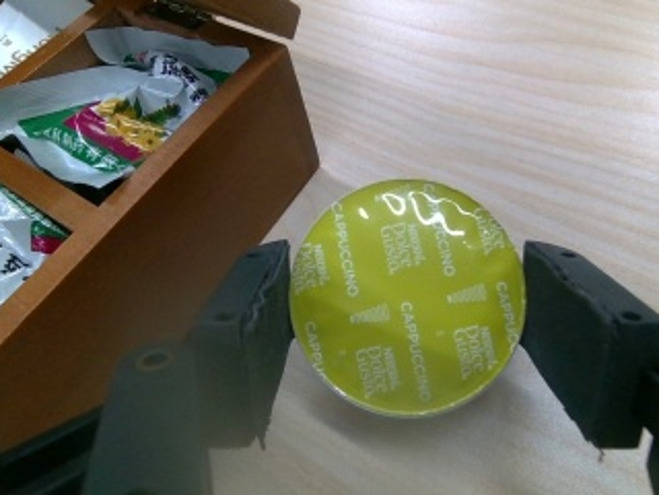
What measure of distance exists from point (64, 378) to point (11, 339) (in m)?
0.020

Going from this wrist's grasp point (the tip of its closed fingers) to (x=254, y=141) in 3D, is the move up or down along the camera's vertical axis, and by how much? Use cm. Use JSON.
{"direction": "up", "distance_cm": 3.7}

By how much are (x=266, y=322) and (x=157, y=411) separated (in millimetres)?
27

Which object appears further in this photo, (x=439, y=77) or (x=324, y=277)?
(x=439, y=77)

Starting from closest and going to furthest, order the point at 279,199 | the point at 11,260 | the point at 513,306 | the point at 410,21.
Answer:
the point at 513,306 < the point at 11,260 < the point at 279,199 < the point at 410,21

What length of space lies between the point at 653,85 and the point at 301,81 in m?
0.137

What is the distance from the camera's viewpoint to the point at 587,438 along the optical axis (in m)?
0.072

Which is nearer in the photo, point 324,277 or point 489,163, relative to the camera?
point 324,277

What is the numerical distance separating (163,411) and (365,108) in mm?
144

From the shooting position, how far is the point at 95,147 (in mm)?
119

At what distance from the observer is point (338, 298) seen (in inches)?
3.69

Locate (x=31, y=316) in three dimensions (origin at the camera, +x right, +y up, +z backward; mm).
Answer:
(-58, -13, -91)

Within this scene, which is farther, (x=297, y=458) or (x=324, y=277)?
(x=297, y=458)

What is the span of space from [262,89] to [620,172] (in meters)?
0.120

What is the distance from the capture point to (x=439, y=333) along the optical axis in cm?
8.9

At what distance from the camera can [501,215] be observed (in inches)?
5.65

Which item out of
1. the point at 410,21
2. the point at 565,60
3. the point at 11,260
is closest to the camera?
the point at 11,260

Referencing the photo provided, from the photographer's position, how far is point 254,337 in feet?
0.243

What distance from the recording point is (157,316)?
123mm

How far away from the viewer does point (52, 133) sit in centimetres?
12.3

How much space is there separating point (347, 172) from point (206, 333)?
10.4 centimetres

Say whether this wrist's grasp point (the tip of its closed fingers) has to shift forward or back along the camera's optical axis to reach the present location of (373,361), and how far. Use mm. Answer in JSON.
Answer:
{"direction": "back", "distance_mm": 21}

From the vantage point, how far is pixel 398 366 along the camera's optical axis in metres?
0.089

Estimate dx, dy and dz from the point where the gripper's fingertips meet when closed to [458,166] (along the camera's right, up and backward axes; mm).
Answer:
(28, 37, -44)

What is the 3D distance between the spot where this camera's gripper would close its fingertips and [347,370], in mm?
30

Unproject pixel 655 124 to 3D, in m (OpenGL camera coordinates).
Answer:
(0.116, 0.044, -0.150)

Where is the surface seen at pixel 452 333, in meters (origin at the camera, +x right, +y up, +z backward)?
(0.025, -0.017, -0.089)
